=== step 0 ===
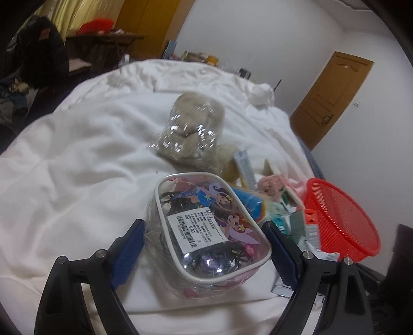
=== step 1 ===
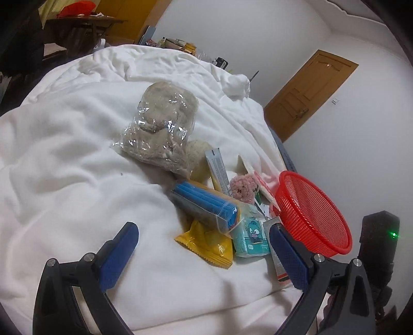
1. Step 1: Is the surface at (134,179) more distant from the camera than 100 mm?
yep
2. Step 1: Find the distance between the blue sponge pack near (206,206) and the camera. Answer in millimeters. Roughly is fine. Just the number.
153
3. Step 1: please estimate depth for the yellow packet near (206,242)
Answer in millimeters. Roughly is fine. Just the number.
158
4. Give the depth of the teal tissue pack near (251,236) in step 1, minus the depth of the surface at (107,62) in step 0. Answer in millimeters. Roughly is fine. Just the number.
-1067
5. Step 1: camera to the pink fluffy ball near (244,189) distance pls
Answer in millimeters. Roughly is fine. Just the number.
235
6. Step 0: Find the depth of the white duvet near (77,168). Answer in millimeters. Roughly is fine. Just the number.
136
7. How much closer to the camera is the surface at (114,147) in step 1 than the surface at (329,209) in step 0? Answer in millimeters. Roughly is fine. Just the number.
268
